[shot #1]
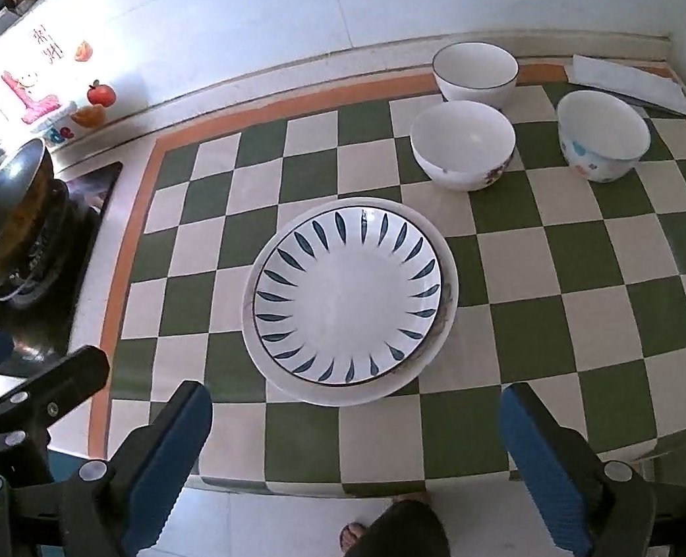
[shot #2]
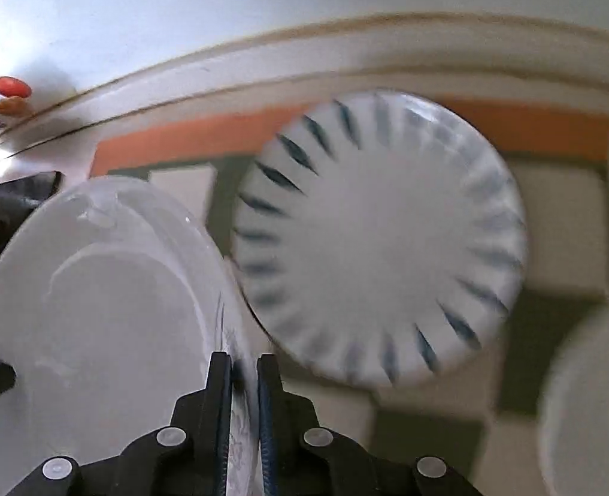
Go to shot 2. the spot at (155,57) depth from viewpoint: 10.6 inches
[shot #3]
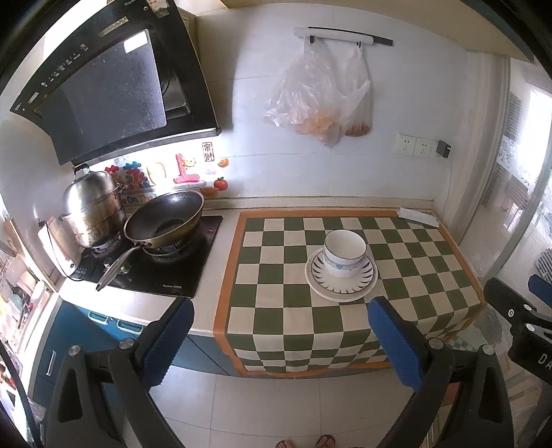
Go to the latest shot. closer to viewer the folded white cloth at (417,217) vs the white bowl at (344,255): the white bowl
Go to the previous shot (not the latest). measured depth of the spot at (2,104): 12.4 inches
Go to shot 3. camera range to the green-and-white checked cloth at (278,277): 23.5 inches
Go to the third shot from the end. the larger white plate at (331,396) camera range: 12.4 inches
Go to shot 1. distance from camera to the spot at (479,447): 12.1 inches
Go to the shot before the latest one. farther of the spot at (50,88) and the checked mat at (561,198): the spot at (50,88)
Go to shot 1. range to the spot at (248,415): 14.5 inches
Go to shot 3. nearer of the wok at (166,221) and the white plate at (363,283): the white plate
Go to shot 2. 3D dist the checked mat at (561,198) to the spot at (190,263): 8.8 inches
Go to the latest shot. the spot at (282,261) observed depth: 25.6 inches
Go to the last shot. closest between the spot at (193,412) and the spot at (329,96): the spot at (329,96)
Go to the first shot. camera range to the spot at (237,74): 22.2 inches
